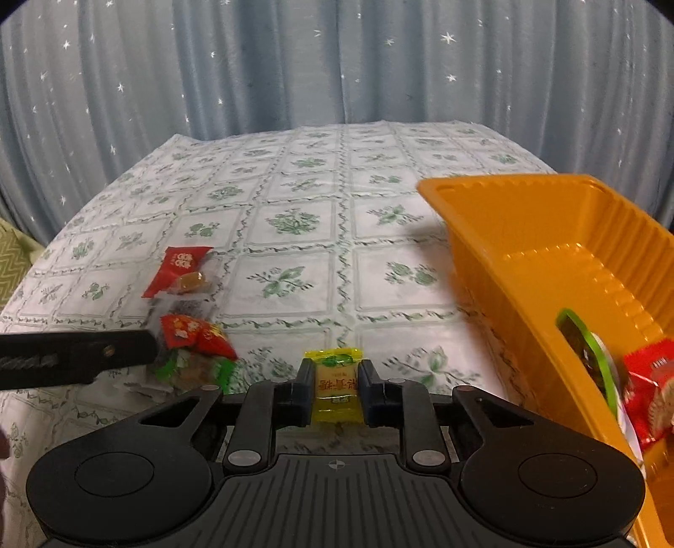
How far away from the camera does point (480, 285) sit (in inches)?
7.00

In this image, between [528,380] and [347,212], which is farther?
[347,212]

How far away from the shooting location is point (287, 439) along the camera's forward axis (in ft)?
0.485

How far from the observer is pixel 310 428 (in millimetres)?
152

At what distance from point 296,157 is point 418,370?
395 mm

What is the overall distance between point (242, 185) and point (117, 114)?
0.632 metres

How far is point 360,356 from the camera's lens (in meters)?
0.140

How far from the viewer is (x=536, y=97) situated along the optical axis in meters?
0.609

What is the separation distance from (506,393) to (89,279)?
394 millimetres

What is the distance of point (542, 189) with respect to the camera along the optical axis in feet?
0.723

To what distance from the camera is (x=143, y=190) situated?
1.482 feet

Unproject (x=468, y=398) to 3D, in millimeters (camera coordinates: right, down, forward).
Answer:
(37, 30, 79)

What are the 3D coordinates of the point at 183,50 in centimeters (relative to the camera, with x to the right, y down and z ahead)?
(-37.1, -58.8, 53.1)

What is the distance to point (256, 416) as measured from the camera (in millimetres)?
73

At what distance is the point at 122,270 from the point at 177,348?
0.181m

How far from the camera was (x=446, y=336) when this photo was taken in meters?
0.188

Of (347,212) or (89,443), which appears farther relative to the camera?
(347,212)

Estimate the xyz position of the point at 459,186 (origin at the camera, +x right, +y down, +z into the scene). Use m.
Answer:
(0.091, -0.078, 0.211)

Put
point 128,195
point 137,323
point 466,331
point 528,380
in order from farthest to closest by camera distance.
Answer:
point 128,195, point 137,323, point 466,331, point 528,380

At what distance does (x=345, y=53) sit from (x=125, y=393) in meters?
0.727

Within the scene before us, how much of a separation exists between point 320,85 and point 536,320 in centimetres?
68.1

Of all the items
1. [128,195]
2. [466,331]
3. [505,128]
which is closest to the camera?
[466,331]
